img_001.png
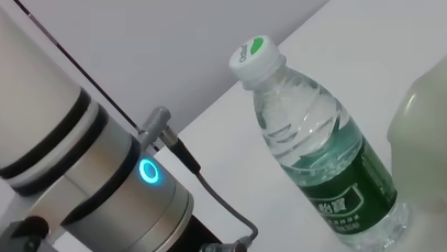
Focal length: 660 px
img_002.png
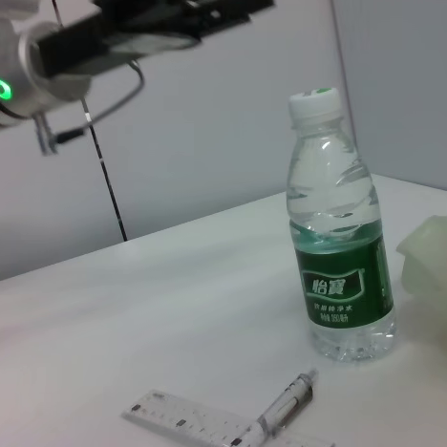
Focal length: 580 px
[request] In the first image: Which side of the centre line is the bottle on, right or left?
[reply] right
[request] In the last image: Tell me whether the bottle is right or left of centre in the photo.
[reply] right
